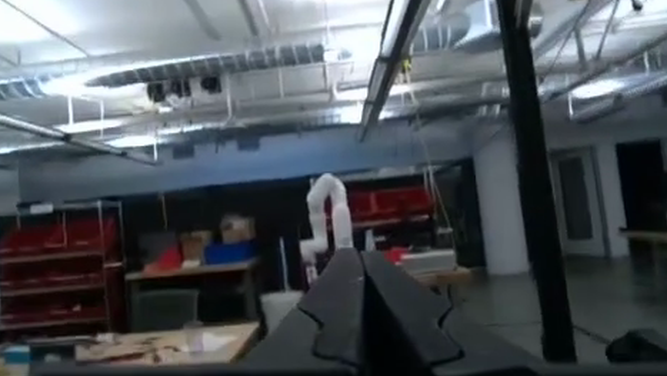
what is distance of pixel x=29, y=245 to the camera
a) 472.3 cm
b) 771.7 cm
a) 472.3 cm
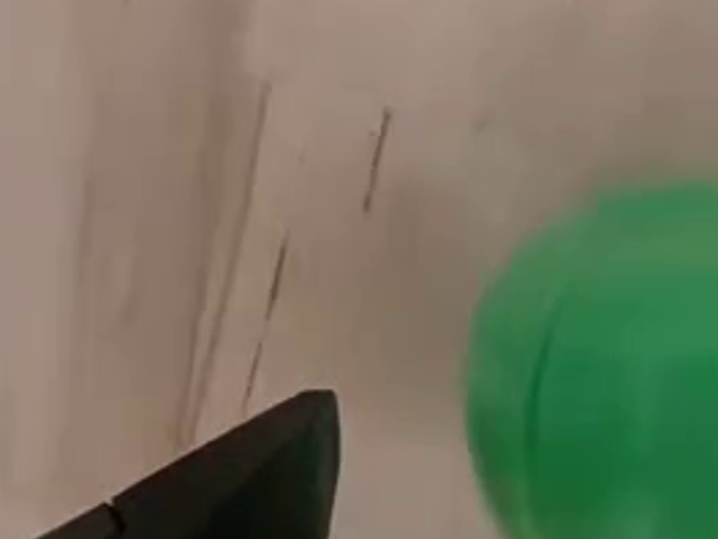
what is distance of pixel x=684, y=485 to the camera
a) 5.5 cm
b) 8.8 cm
b) 8.8 cm
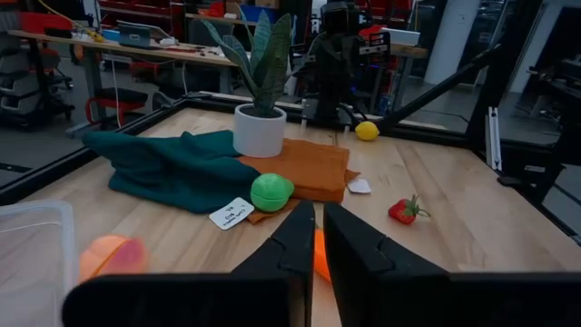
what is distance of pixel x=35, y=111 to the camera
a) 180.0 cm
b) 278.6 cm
b) 278.6 cm
